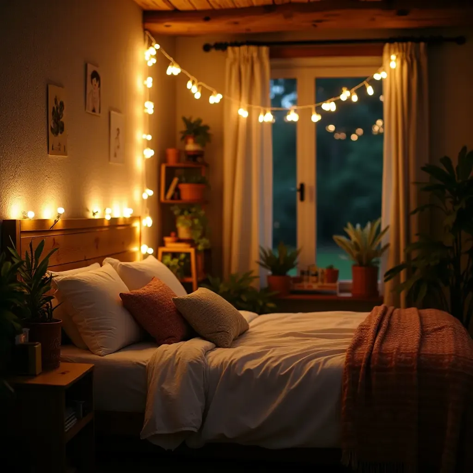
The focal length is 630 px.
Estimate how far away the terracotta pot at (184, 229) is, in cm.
522.7
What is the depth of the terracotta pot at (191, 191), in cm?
522.3
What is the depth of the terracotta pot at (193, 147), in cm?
534.8
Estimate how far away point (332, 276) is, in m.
5.586
